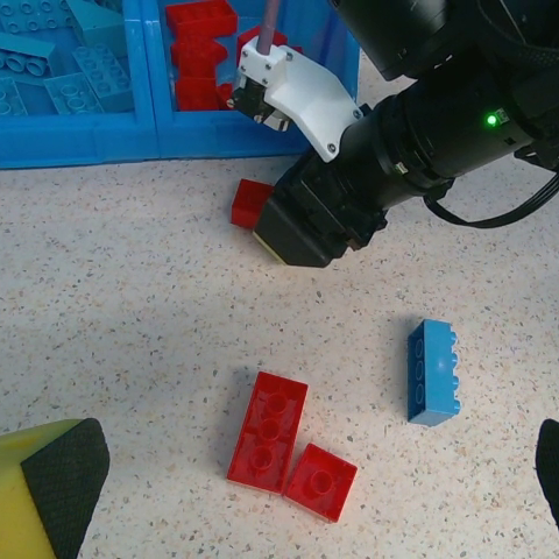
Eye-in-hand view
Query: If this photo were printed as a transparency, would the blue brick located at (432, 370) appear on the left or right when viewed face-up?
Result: Right.
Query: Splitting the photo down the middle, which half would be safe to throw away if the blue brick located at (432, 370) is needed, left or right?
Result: Left.
